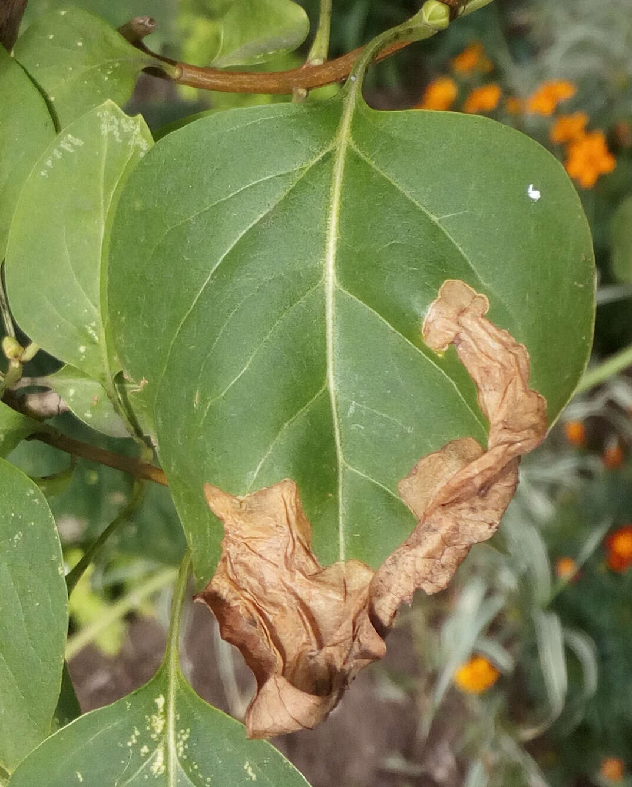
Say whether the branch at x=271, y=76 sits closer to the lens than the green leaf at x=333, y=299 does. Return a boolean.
false
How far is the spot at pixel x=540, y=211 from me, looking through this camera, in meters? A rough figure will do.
0.14 m
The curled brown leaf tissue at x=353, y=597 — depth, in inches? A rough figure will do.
6 in
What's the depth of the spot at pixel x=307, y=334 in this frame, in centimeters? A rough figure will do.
14 cm
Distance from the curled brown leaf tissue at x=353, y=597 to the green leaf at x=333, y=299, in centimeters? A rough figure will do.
4 cm
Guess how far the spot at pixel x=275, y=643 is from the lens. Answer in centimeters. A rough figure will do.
14 cm
